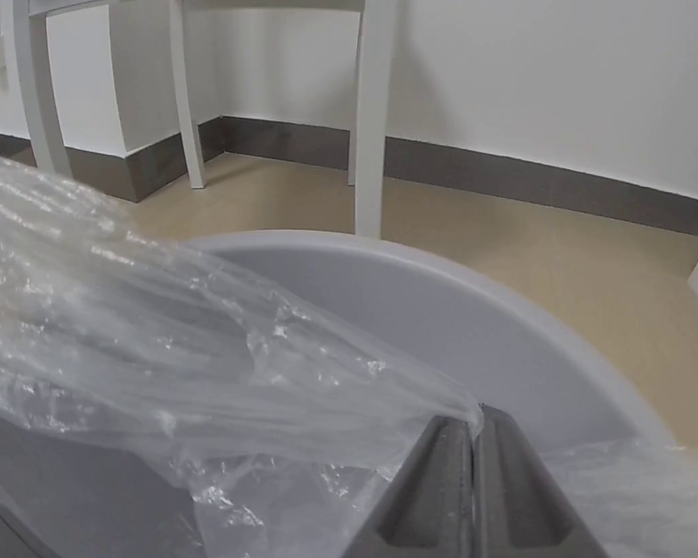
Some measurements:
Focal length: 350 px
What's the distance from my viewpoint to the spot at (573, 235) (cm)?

56.7 cm

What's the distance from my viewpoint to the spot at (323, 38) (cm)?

62.8 cm

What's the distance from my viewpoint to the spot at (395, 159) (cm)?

72.5 cm

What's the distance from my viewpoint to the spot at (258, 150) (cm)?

83.7 cm

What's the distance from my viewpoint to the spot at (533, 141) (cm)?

59.4 cm

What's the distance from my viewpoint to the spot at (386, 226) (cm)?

60.2 cm

